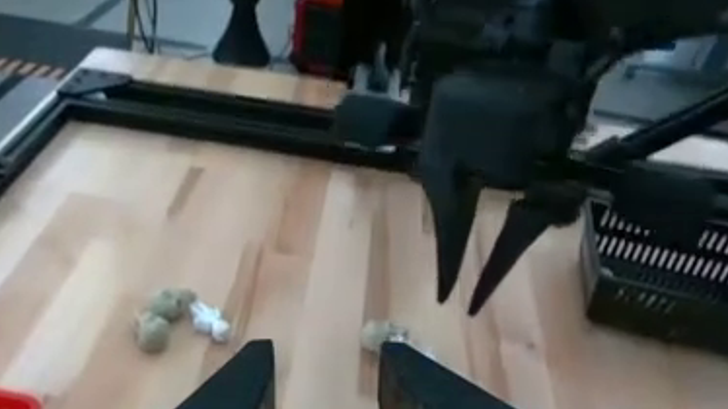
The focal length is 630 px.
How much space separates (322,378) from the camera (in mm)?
405

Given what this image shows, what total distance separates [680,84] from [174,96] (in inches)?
124.72

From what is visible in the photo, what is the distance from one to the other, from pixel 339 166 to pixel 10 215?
0.984 feet

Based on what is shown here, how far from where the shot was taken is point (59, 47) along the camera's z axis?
264.3 cm

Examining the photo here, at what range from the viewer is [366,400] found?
15.63 inches

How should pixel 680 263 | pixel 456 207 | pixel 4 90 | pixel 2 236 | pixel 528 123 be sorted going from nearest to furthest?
pixel 528 123 → pixel 456 207 → pixel 2 236 → pixel 680 263 → pixel 4 90

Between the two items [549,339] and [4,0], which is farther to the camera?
[4,0]

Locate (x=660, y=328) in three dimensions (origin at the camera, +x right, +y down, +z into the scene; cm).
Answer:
(21.3, 9.1, 48.6)

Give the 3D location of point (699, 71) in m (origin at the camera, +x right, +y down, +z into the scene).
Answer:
(1.597, -0.631, 3.360)

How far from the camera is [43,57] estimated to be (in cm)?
255.3

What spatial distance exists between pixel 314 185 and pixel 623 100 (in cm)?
276.3

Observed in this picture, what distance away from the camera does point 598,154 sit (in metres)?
0.612

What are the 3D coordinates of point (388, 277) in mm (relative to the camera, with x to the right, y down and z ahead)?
(17, 58, 498)

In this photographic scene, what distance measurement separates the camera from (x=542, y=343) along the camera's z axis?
1.539 ft

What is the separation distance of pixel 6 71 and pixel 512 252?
103.39 inches

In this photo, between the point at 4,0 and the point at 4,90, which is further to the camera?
the point at 4,0

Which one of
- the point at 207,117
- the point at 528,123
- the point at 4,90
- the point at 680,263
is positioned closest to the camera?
the point at 528,123

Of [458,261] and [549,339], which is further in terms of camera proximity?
[549,339]

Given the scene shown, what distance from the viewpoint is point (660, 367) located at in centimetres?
47.0

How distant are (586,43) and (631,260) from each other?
316mm

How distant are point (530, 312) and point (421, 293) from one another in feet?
0.273

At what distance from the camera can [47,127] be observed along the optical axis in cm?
57.2

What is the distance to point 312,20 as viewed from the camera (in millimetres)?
2618
